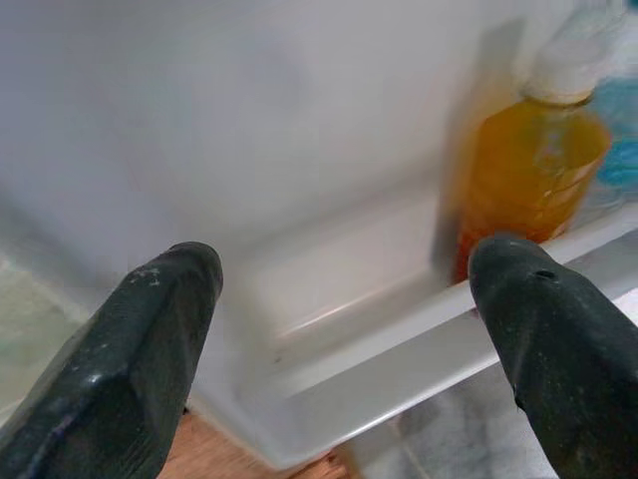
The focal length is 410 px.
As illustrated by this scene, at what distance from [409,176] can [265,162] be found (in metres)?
0.096

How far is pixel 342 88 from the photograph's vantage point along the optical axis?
7.66 inches

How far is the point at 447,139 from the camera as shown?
245 millimetres

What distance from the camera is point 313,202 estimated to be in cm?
23.9

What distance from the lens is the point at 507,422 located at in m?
0.568

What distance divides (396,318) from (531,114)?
0.432 ft

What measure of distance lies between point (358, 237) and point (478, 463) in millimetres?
444

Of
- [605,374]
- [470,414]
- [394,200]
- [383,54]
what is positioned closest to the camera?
[605,374]

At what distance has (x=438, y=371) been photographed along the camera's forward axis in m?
0.307

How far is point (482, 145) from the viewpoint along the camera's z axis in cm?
23.9

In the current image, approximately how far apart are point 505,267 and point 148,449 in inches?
2.90

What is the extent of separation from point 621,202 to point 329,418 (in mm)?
238

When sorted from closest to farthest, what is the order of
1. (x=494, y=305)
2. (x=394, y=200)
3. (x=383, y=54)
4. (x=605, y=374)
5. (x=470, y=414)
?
(x=605, y=374) → (x=494, y=305) → (x=383, y=54) → (x=394, y=200) → (x=470, y=414)

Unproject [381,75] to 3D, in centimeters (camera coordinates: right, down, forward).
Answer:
(3.0, -8.1, 19.9)

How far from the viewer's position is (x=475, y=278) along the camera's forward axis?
0.316 feet

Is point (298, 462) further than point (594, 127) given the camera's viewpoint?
Yes

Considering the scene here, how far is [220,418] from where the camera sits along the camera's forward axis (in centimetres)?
20.7

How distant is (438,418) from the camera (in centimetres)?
58.1

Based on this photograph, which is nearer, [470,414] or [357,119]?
[357,119]

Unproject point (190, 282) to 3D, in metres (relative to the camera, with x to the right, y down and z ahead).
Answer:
(-0.025, 0.008, 0.079)

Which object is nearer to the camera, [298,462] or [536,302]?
[536,302]

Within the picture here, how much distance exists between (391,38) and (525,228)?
0.469ft

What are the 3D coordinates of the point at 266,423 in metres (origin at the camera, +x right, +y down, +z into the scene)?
(-0.031, 0.107, 0.239)
